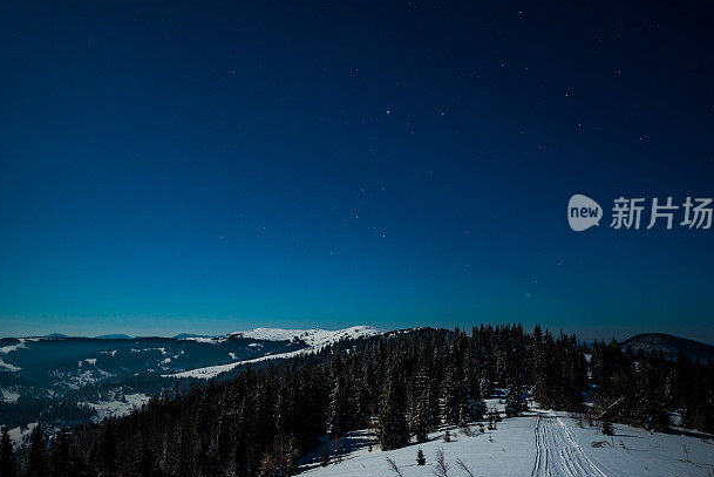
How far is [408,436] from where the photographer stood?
194 ft

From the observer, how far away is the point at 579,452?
3211 cm

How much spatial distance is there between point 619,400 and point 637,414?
4.04 m

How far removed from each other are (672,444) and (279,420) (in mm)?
54548

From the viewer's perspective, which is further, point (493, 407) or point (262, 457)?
point (493, 407)

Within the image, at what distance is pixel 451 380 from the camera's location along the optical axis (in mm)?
69763

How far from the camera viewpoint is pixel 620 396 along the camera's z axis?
196 ft

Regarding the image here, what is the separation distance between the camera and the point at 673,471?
2463 centimetres

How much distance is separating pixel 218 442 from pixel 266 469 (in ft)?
55.4

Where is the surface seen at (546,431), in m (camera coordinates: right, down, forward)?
(21.95, 22.82, 46.94)

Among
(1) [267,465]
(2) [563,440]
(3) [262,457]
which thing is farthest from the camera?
(3) [262,457]

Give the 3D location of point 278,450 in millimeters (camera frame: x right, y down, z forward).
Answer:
(-11524, 31964, 60458)

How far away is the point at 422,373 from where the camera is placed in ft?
245

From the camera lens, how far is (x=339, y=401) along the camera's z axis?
3124 inches

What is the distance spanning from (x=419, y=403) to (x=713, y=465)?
1672 inches

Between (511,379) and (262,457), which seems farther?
(511,379)

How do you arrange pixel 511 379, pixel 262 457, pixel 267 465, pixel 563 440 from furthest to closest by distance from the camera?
pixel 511 379 > pixel 262 457 > pixel 267 465 > pixel 563 440

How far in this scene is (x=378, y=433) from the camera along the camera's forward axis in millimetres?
62036

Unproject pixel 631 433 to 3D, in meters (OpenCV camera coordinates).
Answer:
(33.17, 24.03, 49.11)

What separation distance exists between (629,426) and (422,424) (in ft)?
97.5

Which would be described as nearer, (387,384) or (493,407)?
(387,384)

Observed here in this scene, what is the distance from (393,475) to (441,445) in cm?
2074

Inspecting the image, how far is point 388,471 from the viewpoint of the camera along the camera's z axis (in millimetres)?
25795
